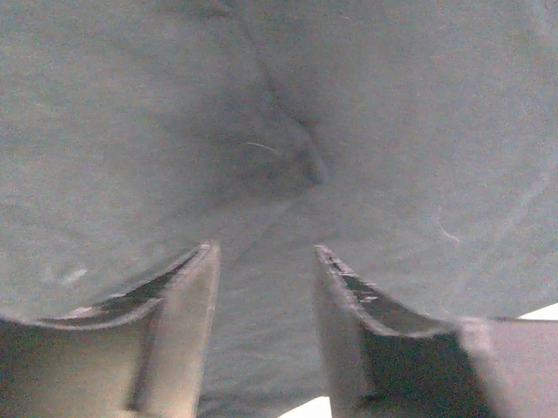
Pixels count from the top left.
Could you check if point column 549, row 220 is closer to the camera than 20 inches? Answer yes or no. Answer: Yes.
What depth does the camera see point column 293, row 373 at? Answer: 9.9 inches.
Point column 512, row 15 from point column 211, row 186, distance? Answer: 7.6 inches.
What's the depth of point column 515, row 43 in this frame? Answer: 7.8 inches.
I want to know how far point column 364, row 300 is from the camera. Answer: 3.4 inches.
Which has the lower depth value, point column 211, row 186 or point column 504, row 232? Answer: Point column 211, row 186.
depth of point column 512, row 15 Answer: 7.4 inches.
